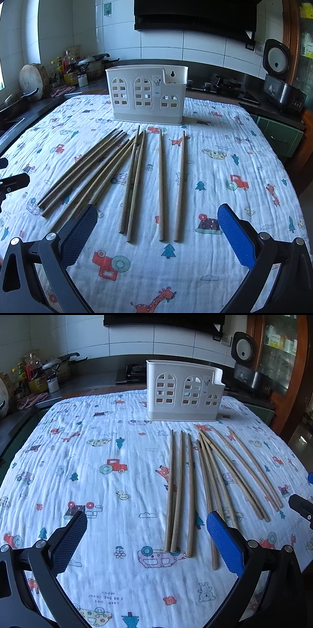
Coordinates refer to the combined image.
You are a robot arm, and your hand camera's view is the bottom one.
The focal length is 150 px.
farther from camera (the surface at (251, 461) vs the crossing fan at (235, 476)) = The surface at (251, 461)
farther from camera (the cartoon-printed white cloth at (87, 464) vs the surface at (33, 518)) = The cartoon-printed white cloth at (87, 464)
farther from camera (the surface at (87, 468) vs the surface at (102, 582)) = The surface at (87, 468)
farther from camera (the surface at (201, 437) vs the surface at (104, 475)) = The surface at (201, 437)
Euclidean distance the cartoon-printed white cloth at (87, 464) to the crossing fan at (235, 476) = 25.8 centimetres
the surface at (121, 453) range from camera = 26.1 centimetres
the surface at (87, 468) ↔ the surface at (33, 518) distance = 12.6 centimetres
point-to-point distance the surface at (121, 453)–the surface at (102, 582) = 20.9 centimetres
